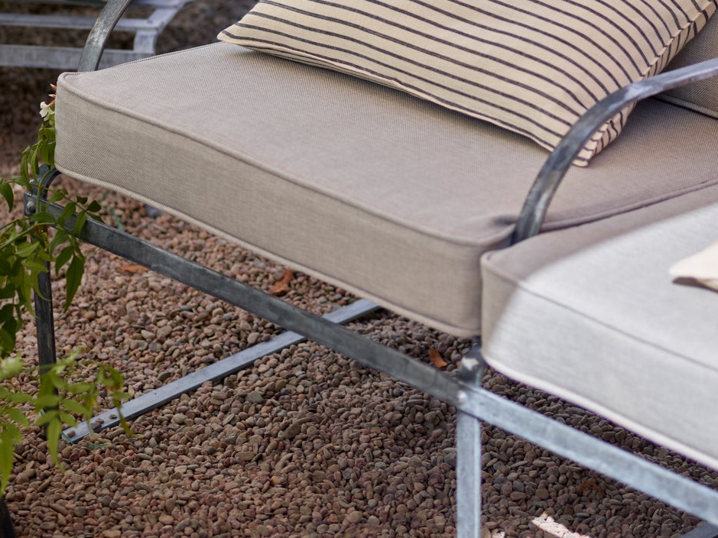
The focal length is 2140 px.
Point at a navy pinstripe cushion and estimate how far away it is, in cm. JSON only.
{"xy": [486, 6], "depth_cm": 220.4}
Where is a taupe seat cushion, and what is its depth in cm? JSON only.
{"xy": [359, 170], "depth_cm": 208.7}
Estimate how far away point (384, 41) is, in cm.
223.7
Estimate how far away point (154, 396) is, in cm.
245.0
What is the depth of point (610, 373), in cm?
186.8
